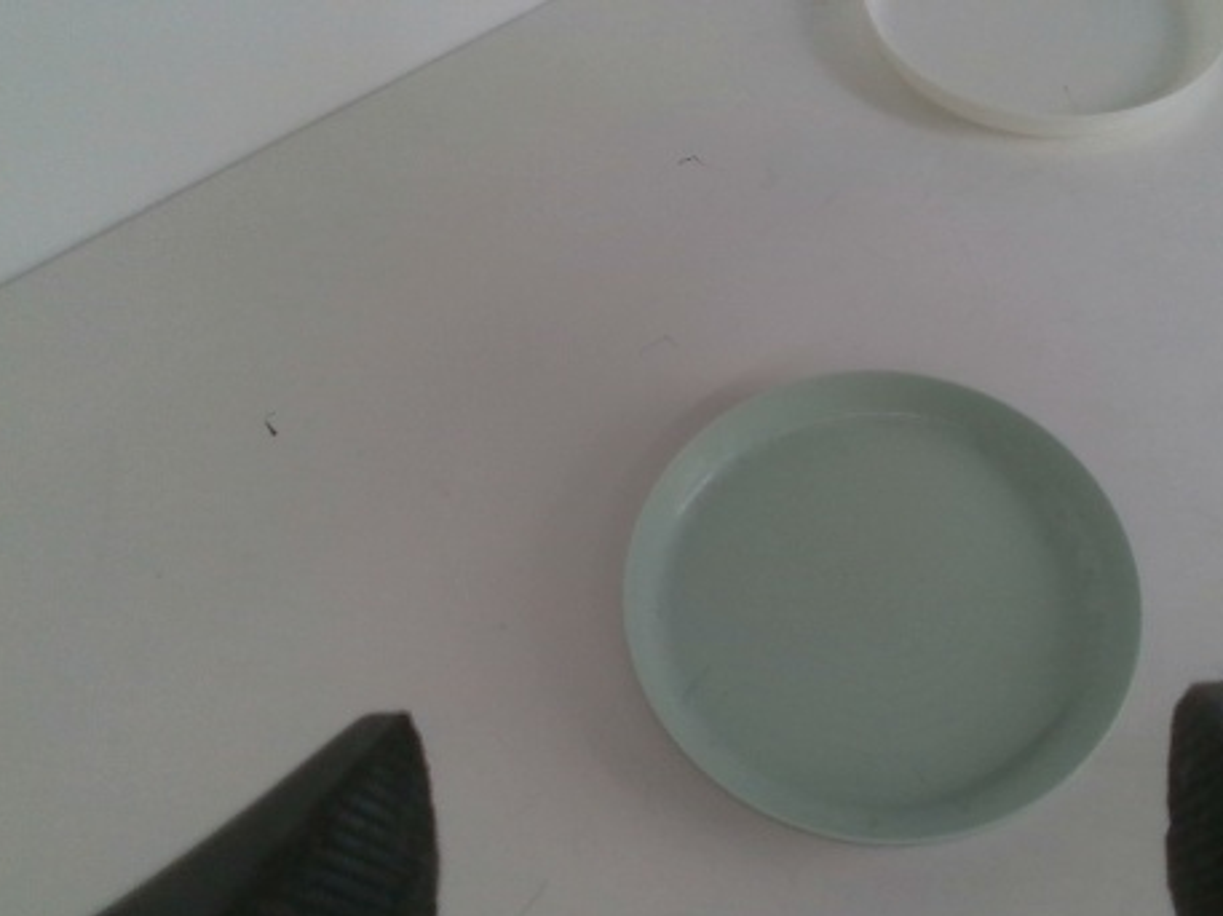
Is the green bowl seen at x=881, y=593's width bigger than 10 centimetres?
Yes
